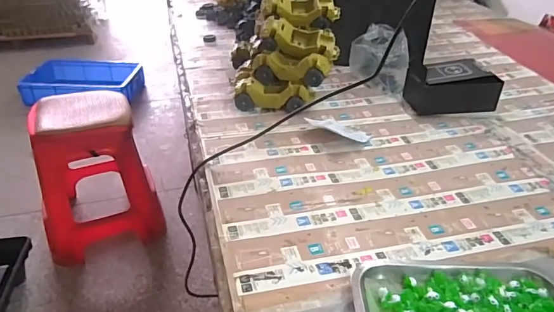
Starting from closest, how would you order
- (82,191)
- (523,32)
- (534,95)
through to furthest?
(534,95), (523,32), (82,191)

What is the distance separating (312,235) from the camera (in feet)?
2.017

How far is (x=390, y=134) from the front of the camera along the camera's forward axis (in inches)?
33.81

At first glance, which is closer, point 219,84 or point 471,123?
point 471,123

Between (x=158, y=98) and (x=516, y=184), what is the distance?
213.7 centimetres

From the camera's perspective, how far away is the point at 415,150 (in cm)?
81.2

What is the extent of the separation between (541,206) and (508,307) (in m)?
0.249

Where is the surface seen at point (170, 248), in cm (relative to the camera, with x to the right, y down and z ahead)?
(-37.7, 32.7, 151.2)

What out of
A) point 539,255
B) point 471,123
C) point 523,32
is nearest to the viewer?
point 539,255

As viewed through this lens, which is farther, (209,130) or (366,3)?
(366,3)

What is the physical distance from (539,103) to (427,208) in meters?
0.522

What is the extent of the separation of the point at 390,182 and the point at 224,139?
32.1cm

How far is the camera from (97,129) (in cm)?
135.3

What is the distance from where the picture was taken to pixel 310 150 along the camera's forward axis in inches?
31.45

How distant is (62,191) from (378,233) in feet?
3.765

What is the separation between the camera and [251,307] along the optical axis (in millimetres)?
508

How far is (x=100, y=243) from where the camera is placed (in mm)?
1448

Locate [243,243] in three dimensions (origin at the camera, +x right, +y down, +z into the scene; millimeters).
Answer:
(-46, 122, 594)

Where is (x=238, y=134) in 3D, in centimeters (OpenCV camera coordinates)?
(-7.7, -4.3, 84.0)

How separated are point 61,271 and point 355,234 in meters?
1.236

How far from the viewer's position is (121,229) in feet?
4.818

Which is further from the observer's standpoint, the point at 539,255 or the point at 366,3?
the point at 366,3

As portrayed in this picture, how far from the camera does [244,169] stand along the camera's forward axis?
73.8cm
